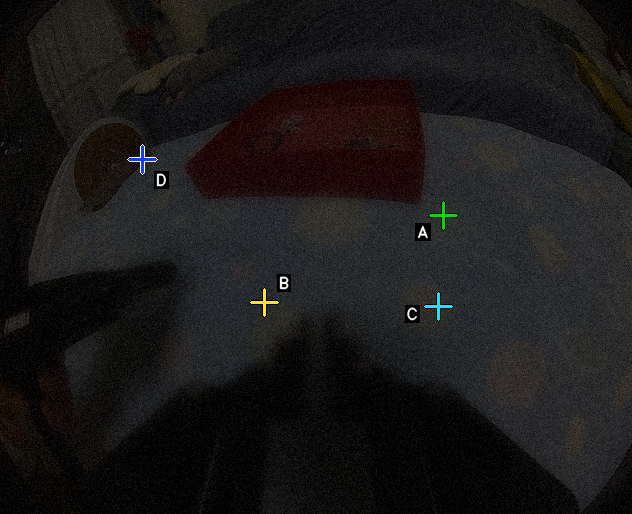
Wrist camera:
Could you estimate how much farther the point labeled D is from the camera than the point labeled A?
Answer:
25.7 cm
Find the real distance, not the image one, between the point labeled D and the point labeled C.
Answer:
63.2 cm
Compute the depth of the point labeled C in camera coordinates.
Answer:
13.8 cm
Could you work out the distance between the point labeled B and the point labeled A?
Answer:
15.5 cm
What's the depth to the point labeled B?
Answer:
16.5 cm
